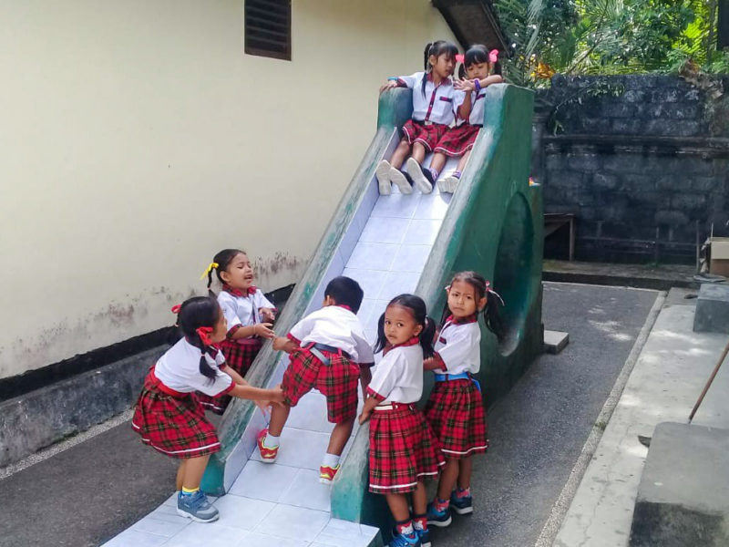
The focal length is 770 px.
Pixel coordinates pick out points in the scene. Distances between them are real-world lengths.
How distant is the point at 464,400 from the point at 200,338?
142cm

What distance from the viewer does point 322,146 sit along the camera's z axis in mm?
8359

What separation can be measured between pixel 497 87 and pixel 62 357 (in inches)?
142

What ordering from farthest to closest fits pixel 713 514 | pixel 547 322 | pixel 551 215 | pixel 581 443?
1. pixel 551 215
2. pixel 547 322
3. pixel 581 443
4. pixel 713 514

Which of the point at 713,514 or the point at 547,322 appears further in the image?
the point at 547,322

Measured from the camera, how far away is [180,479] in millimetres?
4027

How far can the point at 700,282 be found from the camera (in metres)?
9.55

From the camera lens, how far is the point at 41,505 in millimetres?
4375

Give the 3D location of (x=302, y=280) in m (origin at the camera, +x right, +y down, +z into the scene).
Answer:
(-0.40, 0.04, 4.95)

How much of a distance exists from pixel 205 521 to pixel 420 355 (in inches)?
53.0

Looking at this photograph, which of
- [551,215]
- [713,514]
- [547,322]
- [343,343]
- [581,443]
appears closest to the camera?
[713,514]

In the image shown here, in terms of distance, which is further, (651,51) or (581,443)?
(651,51)

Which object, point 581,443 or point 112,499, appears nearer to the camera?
point 112,499

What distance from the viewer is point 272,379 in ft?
15.0

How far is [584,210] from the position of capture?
11461 mm

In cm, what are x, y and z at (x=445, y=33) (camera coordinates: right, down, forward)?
(115, -342, 1098)

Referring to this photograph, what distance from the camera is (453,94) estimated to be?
590 centimetres

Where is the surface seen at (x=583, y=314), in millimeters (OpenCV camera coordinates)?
(2513, 465, 8836)

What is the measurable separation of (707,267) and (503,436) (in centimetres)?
579

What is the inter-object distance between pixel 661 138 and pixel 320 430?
8255mm

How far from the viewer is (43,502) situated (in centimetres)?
441

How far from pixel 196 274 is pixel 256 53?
7.33 ft

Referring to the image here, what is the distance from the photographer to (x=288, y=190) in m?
7.83
